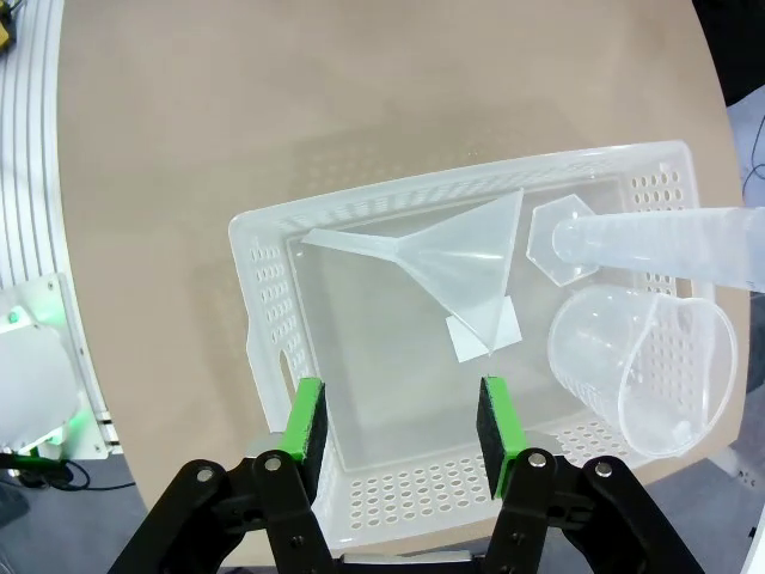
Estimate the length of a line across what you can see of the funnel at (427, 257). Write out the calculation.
True span ≈ 14.3 cm
Edge pixels: (306, 236), (508, 271)
Apparent span = √((508 - 306)² + (271 - 236)²) = 205 px
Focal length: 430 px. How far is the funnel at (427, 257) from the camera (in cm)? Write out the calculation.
Distance from the camera = focal length × true span / apparent span = 430 × 14.3 / 205 = 30.0 cm
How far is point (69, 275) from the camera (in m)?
0.42
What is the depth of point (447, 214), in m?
0.29
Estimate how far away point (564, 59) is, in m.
0.28
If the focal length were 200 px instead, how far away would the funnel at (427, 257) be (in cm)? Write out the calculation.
Distance from the camera = focal length × true span / apparent span = 200 × 14.3 / 205 = 14.0 cm
